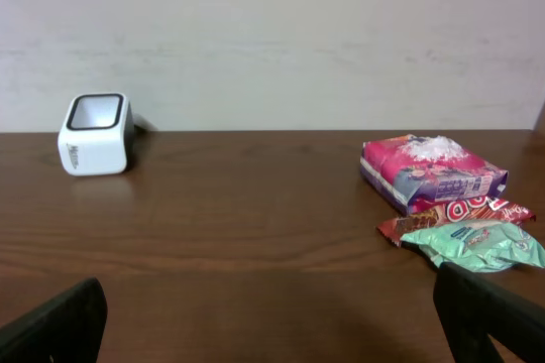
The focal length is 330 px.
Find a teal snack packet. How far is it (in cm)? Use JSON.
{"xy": [483, 245], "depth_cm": 30.7}
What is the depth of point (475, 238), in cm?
30.6
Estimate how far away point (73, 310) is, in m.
0.08
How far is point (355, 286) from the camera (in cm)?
30.8
